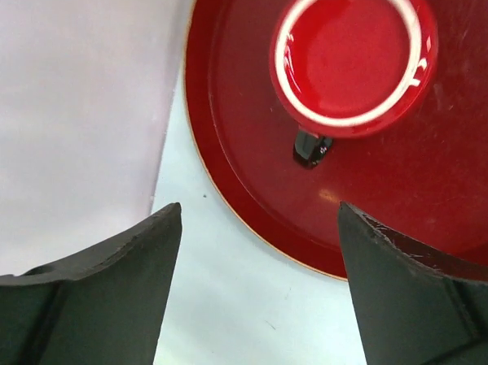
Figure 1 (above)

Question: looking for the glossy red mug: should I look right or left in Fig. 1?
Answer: right

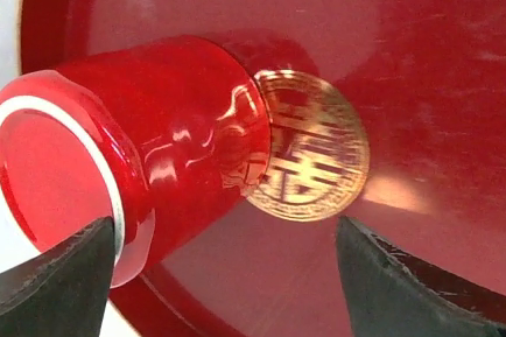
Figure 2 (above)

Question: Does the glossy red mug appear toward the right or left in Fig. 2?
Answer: left

